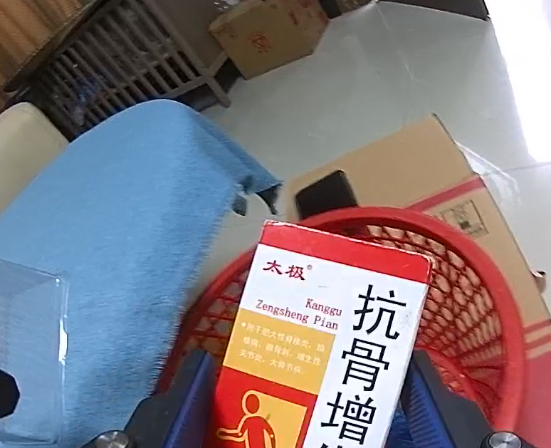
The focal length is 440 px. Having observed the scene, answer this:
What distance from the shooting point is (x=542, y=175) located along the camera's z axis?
2.942ft

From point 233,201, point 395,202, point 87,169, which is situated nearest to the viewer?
point 233,201

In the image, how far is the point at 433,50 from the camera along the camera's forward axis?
1530 mm

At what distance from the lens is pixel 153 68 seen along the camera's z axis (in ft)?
7.144

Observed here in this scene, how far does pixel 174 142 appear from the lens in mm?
445

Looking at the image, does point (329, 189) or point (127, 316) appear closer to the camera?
point (127, 316)

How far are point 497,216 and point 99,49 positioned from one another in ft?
7.679

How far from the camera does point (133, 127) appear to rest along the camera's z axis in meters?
0.596

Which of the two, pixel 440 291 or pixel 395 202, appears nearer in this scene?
pixel 440 291

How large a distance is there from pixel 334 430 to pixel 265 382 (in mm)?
21

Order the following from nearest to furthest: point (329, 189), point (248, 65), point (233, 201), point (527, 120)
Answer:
point (233, 201), point (329, 189), point (527, 120), point (248, 65)

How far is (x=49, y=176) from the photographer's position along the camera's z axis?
75.8 cm

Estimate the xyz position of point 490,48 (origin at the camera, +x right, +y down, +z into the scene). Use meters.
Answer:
(0.755, -0.640, 1.341)

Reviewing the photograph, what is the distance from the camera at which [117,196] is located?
0.439m

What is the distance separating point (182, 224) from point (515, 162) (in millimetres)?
936

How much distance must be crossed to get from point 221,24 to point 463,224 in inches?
80.59

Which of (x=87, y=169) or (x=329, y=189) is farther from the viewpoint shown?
(x=87, y=169)

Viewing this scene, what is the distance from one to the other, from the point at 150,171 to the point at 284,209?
22.1 cm

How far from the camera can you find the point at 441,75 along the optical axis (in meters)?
1.396

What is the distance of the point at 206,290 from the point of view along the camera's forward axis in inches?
12.69

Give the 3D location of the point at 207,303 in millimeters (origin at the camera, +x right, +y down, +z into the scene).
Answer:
(-50, 58, 317)

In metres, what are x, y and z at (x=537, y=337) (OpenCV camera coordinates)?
(0.203, 0.087, 0.287)

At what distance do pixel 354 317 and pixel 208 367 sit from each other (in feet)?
0.130
